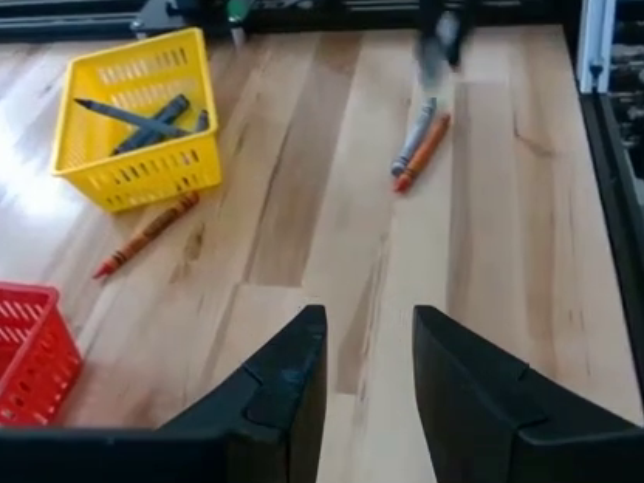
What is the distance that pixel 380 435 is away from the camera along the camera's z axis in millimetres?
248

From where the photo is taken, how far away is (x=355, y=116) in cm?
41.3

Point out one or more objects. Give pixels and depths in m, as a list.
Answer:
- red crayon [147, 236]: 0.353 m
- yellow basket [141, 116]: 0.406 m
- orange crayon [432, 146]: 0.371 m

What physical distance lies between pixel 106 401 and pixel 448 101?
33.0 cm

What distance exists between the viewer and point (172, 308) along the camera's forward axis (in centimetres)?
31.6

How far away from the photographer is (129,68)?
1.422 feet

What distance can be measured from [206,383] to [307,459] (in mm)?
221

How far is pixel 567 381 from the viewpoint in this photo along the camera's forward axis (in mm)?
252

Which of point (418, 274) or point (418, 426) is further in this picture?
point (418, 274)

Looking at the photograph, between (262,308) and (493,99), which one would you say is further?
(493,99)

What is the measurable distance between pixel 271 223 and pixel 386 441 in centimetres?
16.7

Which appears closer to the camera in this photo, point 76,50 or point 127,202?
point 127,202

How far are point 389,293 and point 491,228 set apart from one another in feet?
0.267

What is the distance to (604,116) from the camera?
37.2 centimetres

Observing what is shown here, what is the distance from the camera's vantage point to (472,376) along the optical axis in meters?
0.071

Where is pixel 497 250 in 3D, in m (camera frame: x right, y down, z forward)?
(0.109, 0.005, 0.309)

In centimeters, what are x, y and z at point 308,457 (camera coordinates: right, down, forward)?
(-0.2, 3.3, 7.5)

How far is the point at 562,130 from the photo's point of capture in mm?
369
